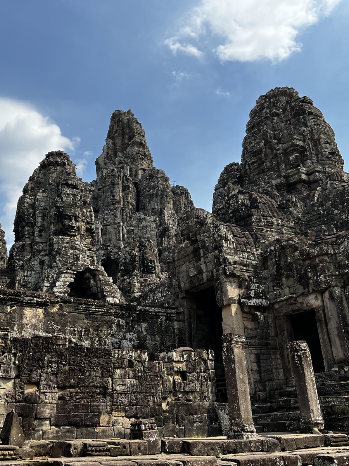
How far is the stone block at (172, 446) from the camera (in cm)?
693.4
